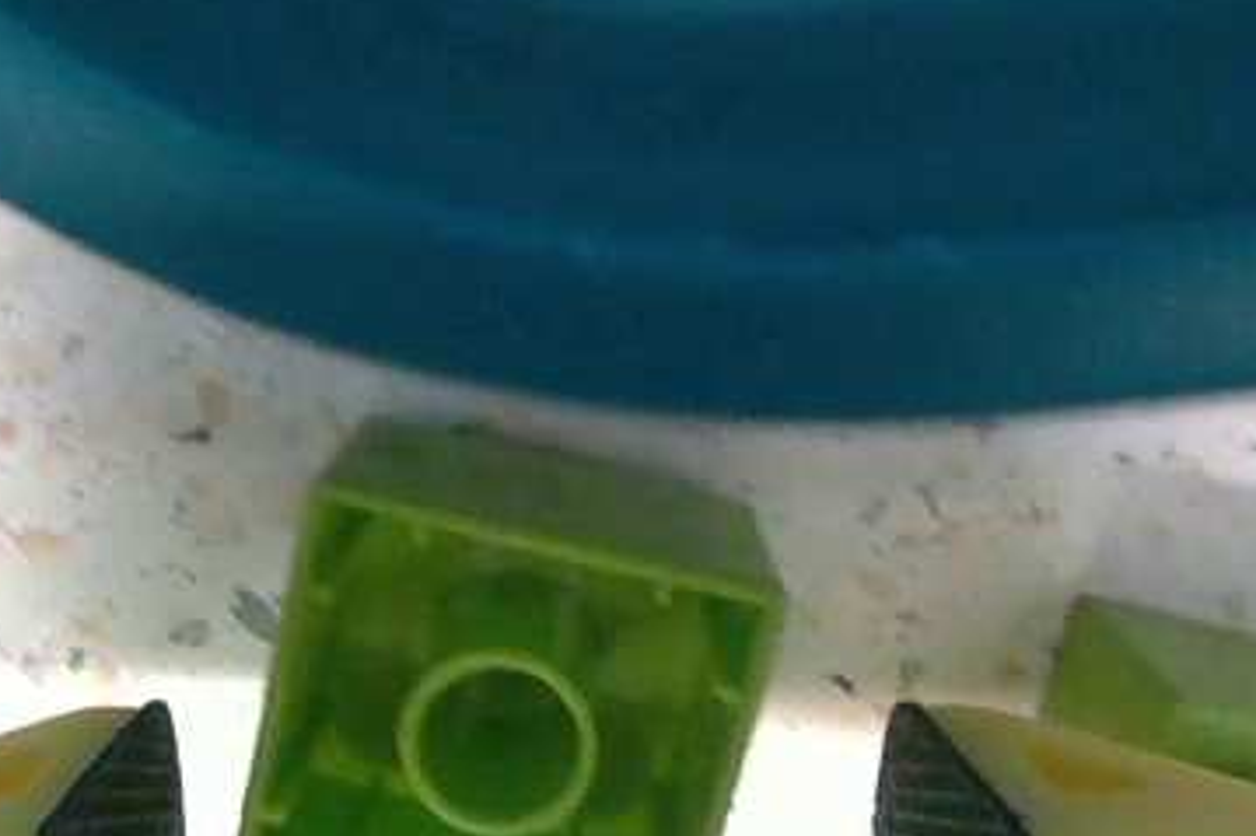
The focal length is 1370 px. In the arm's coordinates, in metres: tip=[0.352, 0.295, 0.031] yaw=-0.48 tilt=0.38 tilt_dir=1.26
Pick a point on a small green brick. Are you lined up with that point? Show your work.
Small green brick: pixel (530, 631)
Going straight down, the gripper lands at: (529, 778)
Gap right in the picture ≈ 0.000 m
Gap up in the picture ≈ 0.010 m
Picture right, in the arm's axes = (cos(yaw), sin(yaw)) = (cos(-0.48), sin(-0.48)) = (0.887, -0.462)
Picture up, in the arm's axes = (-sin(yaw), cos(yaw)) = (0.462, 0.887)
Move = gap right × picture right + gap up × picture up = 0.000 × (0.887, -0.462) + 0.010 × (0.462, 0.887) = (0.005, 0.009) m
Target = tip + move = (0.352, 0.295) + (0.005, 0.009) = (0.357, 0.304) m
Distance to move = √(0.005² + 0.009²) = 0.010 m
Lined up (within 0.02 m)? 0.010 < 0.02, so yes
